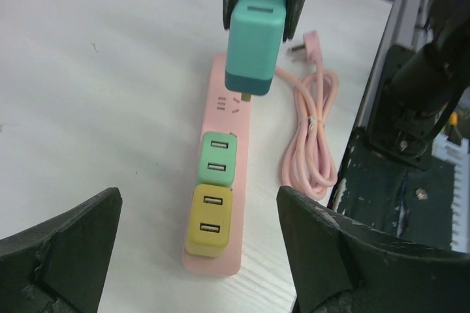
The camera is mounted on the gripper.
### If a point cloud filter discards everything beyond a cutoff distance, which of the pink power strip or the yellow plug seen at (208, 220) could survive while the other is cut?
The yellow plug

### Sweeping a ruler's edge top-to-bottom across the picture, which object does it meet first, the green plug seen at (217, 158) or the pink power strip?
The pink power strip

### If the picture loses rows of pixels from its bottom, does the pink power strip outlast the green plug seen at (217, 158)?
Yes

